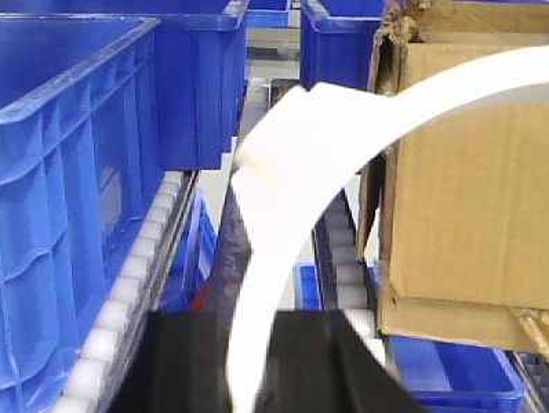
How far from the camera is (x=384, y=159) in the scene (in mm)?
454

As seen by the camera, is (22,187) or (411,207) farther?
(411,207)

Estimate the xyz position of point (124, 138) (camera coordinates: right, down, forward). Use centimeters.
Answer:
(-12.0, -5.4, 54.1)

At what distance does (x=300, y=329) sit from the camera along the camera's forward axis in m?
0.107

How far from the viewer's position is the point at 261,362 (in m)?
0.099

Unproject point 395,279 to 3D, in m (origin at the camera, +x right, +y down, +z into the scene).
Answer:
(0.077, 0.047, 0.446)

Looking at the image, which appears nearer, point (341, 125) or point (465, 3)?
point (341, 125)

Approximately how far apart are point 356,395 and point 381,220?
1.165ft

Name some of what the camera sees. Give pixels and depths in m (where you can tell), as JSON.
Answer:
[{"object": "like white band", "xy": [424, 95]}, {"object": "torn brown cardboard box", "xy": [520, 185], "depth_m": 0.402}]

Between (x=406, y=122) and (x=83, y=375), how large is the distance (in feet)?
1.153

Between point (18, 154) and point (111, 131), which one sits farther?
point (111, 131)

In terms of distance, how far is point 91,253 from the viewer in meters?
0.435

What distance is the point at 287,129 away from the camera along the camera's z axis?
0.125 m

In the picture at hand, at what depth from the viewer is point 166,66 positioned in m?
0.693

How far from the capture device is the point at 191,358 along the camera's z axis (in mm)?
97

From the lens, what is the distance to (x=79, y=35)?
650 millimetres

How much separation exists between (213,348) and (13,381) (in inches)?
11.02

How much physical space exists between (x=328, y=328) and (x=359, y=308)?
38.7 cm
